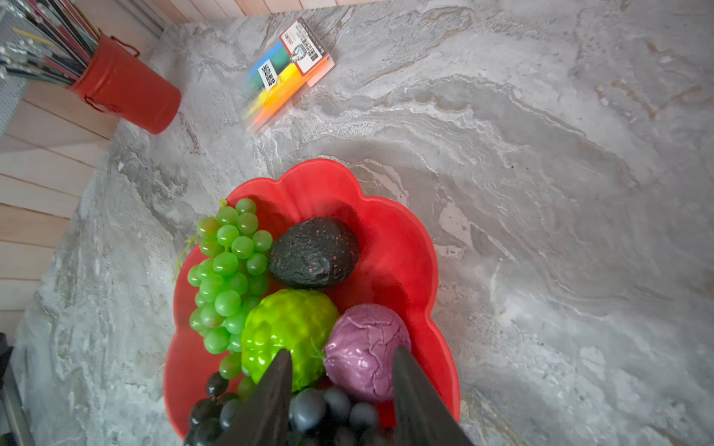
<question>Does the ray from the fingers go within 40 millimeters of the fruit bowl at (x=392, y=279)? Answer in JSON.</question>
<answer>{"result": false}</answer>
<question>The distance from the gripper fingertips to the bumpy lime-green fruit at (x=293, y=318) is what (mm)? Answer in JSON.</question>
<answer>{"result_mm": 85}</answer>
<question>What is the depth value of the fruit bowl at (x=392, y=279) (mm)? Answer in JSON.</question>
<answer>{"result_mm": 199}</answer>
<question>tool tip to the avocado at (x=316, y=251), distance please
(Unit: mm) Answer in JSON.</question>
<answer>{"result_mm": 97}</answer>
